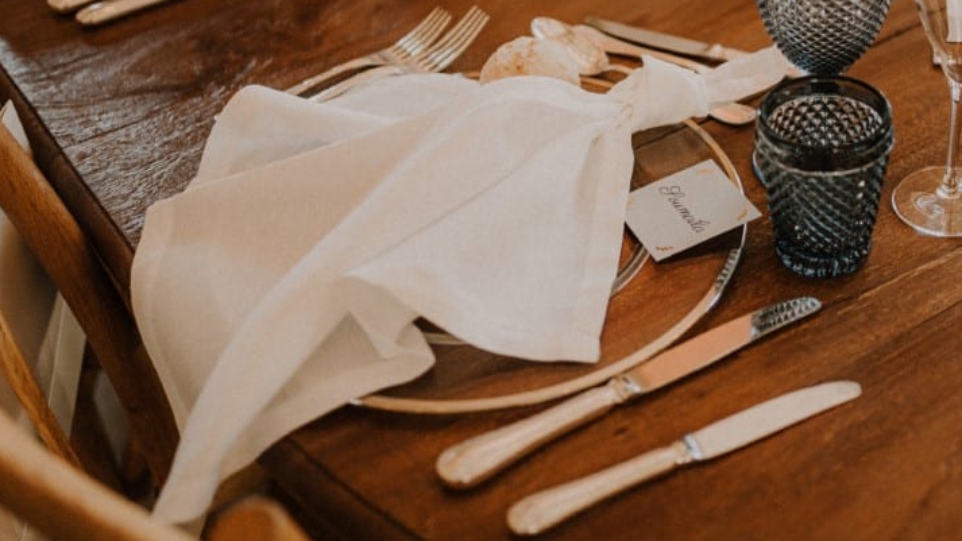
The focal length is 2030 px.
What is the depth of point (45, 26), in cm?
131.9
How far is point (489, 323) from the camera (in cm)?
101.8
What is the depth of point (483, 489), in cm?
95.9
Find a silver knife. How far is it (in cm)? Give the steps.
Pixel: (611, 395)
Endpoints: (440, 476), (815, 298)
Size in the image = √((815 - 440)² + (476 - 298)²) = 415 px
True size ≈ 20.4 cm
Distance = focal length × true size / size in the image = 2030 × 20.4 / 415 = 99.8 cm
